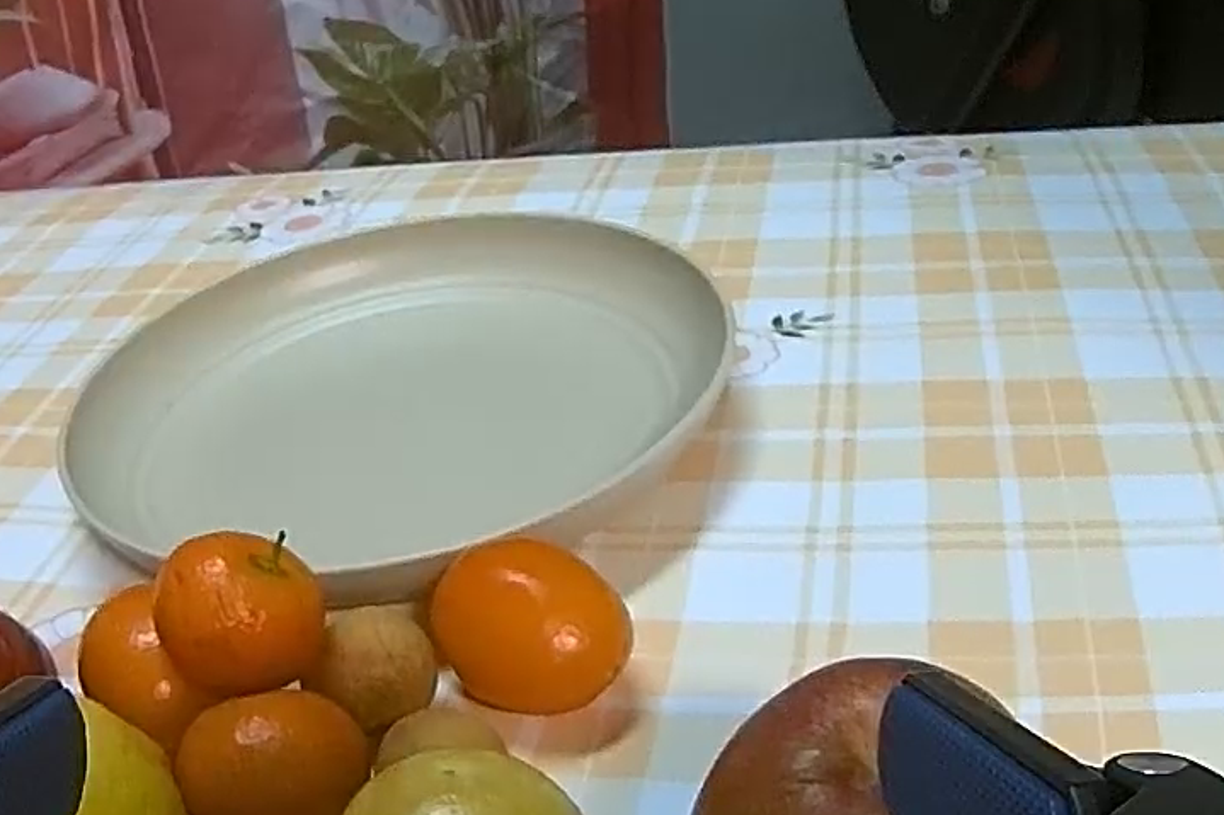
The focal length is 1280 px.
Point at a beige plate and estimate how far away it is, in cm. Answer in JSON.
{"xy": [412, 392], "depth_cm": 39.0}
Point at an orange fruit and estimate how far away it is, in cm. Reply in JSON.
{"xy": [535, 630], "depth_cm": 25.5}
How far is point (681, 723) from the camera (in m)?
0.26
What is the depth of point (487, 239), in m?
0.44
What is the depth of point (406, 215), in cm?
53.6
